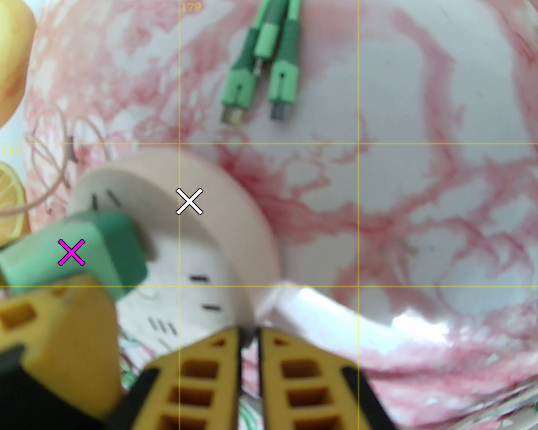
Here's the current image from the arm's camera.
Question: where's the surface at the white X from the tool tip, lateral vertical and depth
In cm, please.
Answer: left by 2.1 cm, up by 4.8 cm, forward by 1.5 cm

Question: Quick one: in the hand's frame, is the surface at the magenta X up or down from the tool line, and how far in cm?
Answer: up by 4.4 cm

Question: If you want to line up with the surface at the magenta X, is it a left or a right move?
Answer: left

